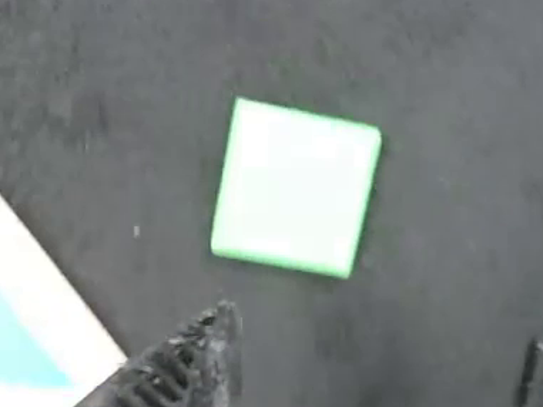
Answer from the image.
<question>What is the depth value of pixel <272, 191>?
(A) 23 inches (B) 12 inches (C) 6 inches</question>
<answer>C</answer>
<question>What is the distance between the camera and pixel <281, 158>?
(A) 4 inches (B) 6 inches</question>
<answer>B</answer>
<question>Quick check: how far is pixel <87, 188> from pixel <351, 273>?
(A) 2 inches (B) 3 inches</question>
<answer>B</answer>
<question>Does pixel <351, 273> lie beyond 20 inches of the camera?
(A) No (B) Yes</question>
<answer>A</answer>
